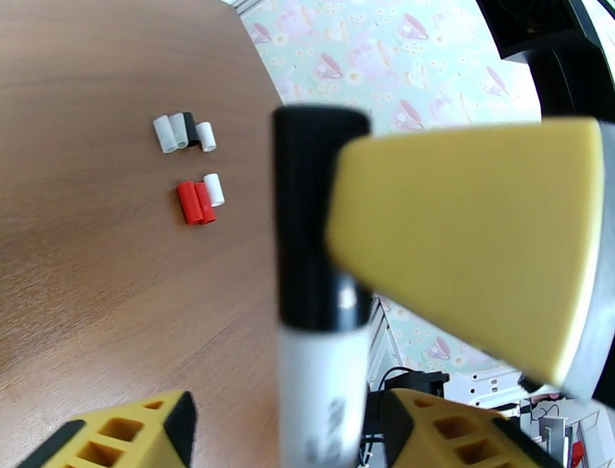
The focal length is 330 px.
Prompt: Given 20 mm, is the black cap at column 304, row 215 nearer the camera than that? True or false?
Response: False

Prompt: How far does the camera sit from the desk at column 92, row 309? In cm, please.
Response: 18.6

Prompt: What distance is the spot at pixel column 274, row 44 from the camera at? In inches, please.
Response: 24.0

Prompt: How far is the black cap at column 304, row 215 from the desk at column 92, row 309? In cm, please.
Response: 19.6

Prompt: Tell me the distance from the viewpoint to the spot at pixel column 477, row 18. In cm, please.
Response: 42.6

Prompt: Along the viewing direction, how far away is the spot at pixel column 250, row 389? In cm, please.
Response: 28.7

